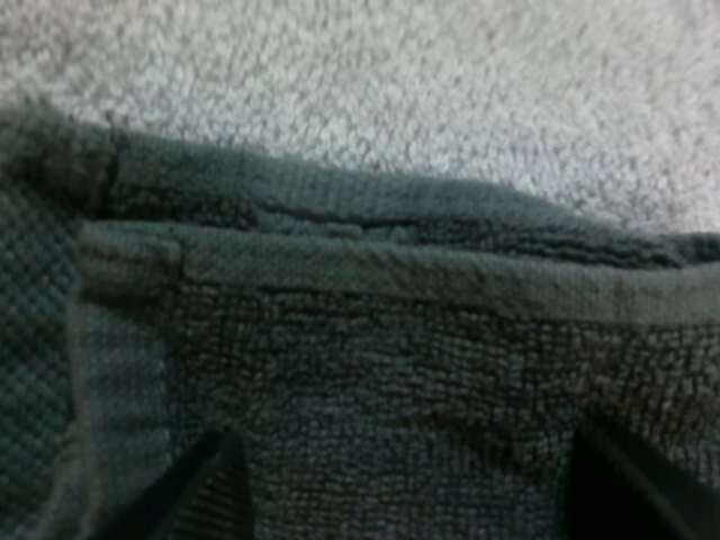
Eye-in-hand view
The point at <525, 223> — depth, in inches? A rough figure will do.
The depth is 5 in.
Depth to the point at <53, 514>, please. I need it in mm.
Around 123 mm.
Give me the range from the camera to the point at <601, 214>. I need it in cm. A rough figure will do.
Roughly 17 cm.
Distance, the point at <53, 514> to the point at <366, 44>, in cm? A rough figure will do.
~11 cm
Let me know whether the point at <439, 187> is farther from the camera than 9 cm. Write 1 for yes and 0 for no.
1
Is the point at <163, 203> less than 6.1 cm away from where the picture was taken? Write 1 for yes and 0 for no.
0
